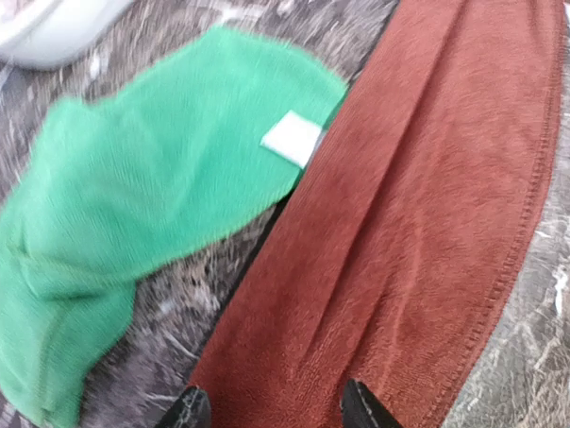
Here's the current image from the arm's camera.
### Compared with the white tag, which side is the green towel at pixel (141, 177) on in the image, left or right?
left

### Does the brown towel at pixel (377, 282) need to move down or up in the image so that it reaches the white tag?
up

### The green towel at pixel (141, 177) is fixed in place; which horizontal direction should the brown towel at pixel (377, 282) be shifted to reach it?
left

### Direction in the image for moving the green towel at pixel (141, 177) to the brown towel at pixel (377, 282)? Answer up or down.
down

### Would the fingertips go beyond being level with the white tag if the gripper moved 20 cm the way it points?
Yes.

